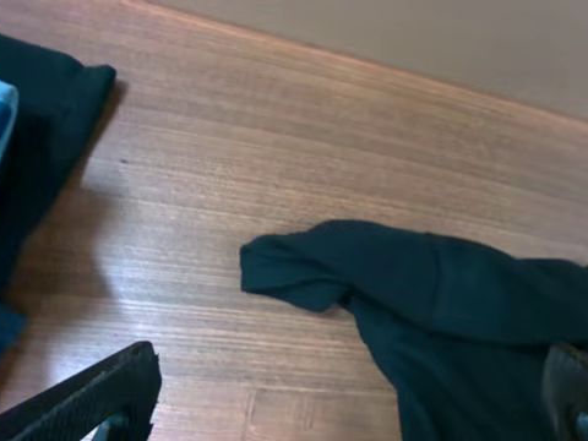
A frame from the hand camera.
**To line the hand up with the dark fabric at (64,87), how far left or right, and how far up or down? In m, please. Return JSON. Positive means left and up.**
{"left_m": 0.201, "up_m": 0.035}

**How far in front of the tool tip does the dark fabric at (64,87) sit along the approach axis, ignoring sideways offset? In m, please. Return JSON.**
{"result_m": 0.215}

